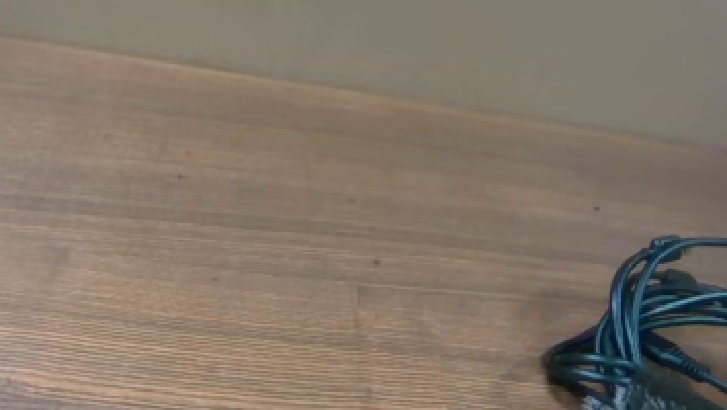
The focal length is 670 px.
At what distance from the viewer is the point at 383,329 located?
1.207ft

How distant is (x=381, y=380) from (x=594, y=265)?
206mm

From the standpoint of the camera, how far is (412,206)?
18.92 inches

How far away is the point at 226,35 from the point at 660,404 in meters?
0.55

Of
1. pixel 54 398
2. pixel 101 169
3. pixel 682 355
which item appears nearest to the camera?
pixel 54 398

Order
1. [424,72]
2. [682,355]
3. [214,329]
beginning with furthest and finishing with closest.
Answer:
[424,72], [682,355], [214,329]

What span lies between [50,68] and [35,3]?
0.07 meters

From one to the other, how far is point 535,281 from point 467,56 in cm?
26.7

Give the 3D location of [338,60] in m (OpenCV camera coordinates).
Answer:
(-0.024, -0.135, 0.615)

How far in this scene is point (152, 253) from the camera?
37.2 centimetres

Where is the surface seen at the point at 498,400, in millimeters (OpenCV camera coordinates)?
(67, 98, 347)

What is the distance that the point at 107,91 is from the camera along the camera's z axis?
51.6 centimetres

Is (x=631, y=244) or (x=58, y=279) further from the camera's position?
(x=631, y=244)

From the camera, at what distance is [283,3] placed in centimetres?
57.9

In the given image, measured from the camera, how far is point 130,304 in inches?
13.26

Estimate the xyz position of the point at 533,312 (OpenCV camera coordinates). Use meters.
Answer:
(0.101, 0.064, 0.413)

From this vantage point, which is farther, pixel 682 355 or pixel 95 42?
pixel 95 42

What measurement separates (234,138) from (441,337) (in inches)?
8.94

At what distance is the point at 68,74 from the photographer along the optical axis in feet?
1.72

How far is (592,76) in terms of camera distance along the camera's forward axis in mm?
654

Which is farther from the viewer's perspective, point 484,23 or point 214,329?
point 484,23

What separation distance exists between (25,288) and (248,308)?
0.374 feet

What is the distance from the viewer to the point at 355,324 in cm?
36.6
